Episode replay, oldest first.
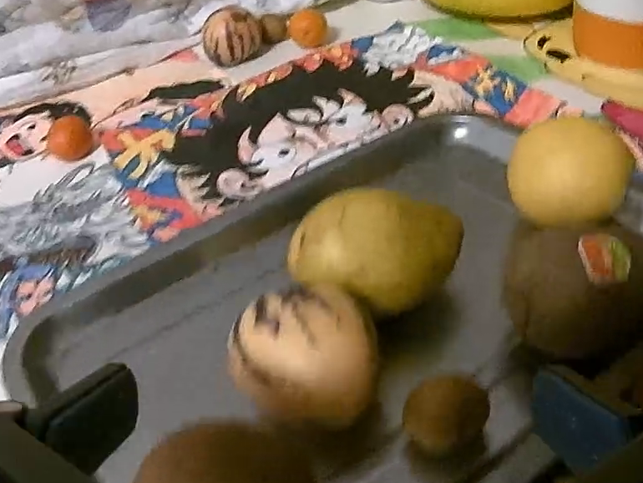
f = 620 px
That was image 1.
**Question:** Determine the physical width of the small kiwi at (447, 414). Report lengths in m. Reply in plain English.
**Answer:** Around 0.031 m, I'd say.

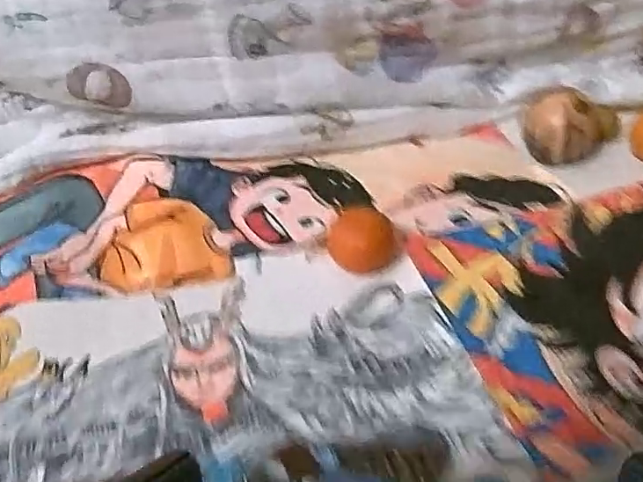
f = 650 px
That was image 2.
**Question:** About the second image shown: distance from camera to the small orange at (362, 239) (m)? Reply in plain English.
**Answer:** 0.309 m.

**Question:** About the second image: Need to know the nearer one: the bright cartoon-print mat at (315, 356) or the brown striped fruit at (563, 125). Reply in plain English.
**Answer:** The bright cartoon-print mat, by the look of it.

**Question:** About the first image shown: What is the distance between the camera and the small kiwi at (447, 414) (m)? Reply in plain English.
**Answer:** Around 0.197 m.

